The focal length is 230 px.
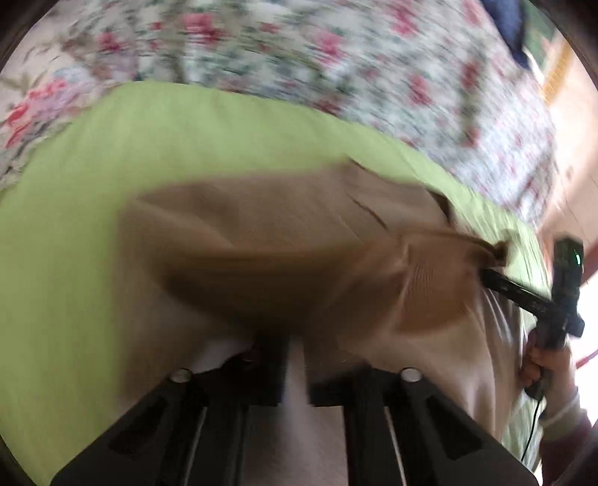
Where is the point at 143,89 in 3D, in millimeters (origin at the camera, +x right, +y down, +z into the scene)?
(-155, -165, 153)

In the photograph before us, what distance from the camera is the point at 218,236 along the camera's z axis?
130 millimetres

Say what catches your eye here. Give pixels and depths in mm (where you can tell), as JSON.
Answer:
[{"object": "floral bedspread", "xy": [336, 56], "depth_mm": 184}, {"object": "light green sheet", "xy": [93, 209]}]

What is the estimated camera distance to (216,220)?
0.445ft

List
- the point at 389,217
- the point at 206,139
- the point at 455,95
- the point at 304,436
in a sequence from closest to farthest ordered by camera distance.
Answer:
the point at 304,436 < the point at 206,139 < the point at 389,217 < the point at 455,95

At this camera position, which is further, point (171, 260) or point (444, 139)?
point (444, 139)

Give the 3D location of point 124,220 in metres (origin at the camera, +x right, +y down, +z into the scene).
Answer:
(-0.105, -0.019, 0.113)

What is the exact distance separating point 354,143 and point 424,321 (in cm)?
19.5

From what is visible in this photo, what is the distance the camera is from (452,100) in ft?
0.74

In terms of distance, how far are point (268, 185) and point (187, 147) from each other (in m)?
0.07

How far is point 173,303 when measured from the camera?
110mm

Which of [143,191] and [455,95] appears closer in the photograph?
[143,191]

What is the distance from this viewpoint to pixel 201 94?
18.0 cm

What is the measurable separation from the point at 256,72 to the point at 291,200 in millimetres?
178

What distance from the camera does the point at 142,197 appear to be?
123 millimetres

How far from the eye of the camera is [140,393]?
0.263 feet

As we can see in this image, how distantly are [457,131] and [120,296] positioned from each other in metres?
0.45

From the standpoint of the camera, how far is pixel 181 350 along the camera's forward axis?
0.10 meters
